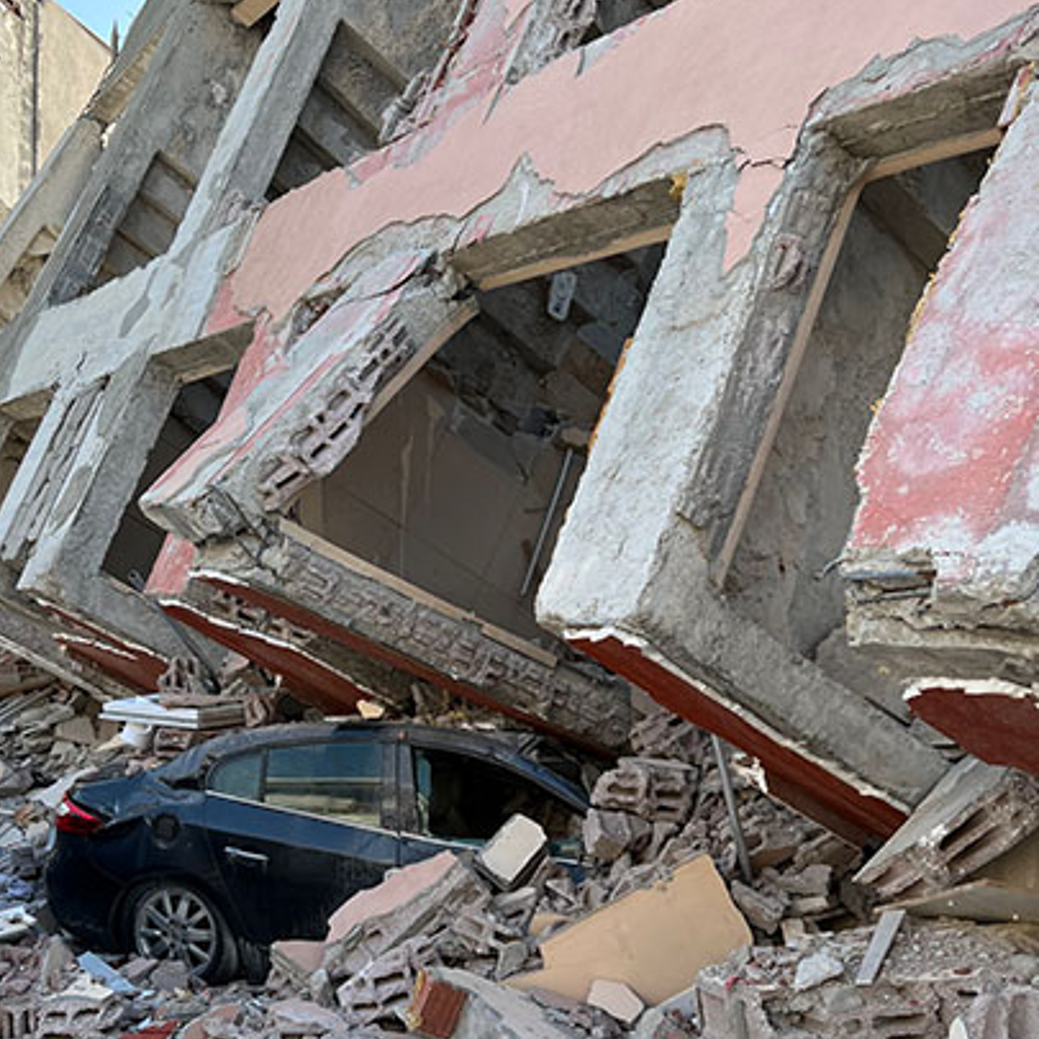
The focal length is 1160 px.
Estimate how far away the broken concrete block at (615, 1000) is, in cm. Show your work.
Edge pixels: (590, 985), (642, 1015)
Physical size ≈ 26.1 cm
Size in pixels = √((642 − 590)² + (1015 − 985)²) = 60 px
Depth = focal length × physical size / size in pixels = 1160 × 26.1 / 60 = 504.6 cm
